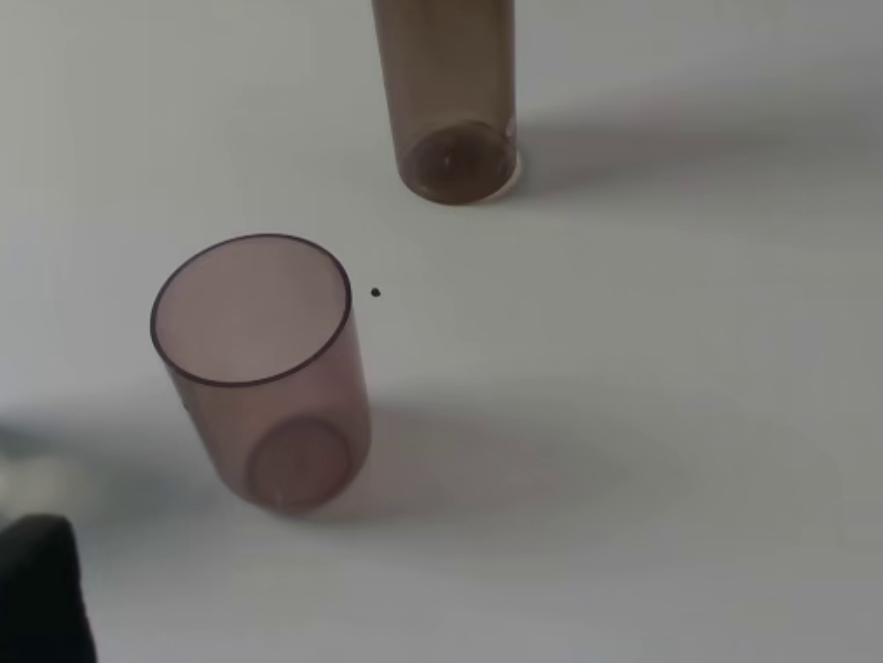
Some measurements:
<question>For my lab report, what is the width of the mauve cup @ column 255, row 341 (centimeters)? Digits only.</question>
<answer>6.1</answer>
